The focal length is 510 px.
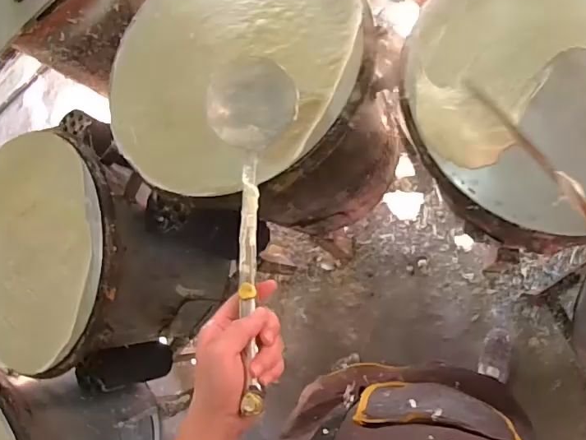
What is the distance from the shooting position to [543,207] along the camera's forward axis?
1.754 ft

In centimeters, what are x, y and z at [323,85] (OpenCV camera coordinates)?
(3.6, -17.2, 62.9)

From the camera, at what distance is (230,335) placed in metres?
0.402

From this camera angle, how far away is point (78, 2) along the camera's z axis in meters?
0.725

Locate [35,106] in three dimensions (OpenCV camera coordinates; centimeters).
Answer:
(-112.9, -48.3, 193.6)

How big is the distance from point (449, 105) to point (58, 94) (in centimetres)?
175.9

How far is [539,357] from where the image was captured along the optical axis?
1237mm

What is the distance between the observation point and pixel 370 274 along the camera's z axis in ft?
4.631

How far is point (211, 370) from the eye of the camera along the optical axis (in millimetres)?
392

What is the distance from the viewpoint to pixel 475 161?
1.799 ft

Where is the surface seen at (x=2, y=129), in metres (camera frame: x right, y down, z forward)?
(-1.340, -0.409, 1.994)

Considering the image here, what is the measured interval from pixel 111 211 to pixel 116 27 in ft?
1.176

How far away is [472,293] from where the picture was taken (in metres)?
1.303

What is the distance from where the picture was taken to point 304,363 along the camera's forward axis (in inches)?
54.28
